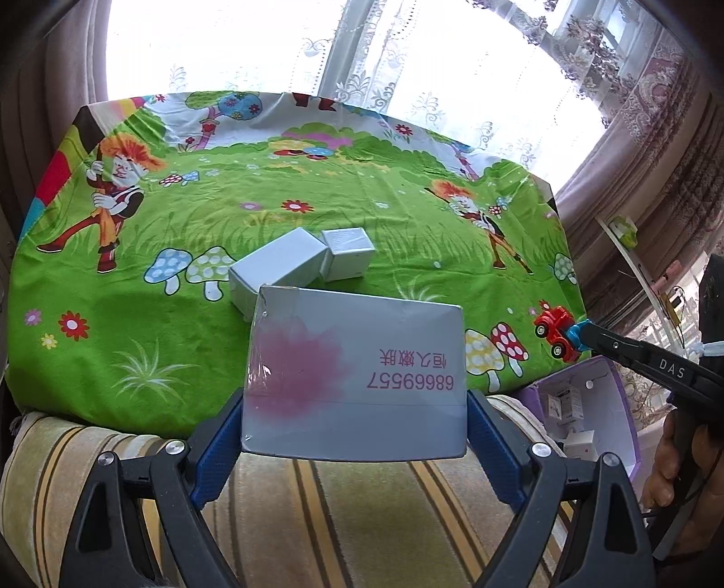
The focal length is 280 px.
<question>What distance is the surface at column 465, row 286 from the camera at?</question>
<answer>13.2 in</answer>
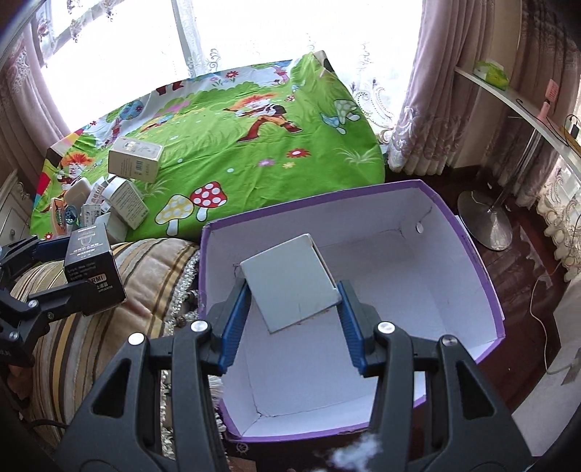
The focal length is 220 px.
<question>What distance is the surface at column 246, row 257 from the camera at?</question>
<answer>12.7 in</answer>
